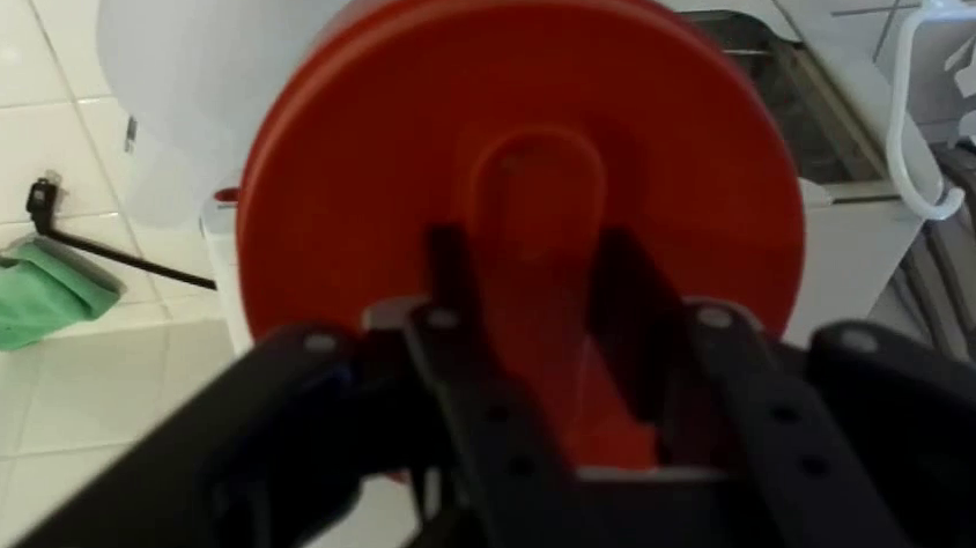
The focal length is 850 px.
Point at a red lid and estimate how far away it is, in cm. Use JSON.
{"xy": [512, 106], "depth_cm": 16.1}
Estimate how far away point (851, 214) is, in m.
0.40
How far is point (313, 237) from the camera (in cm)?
17.0
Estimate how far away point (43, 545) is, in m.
0.08
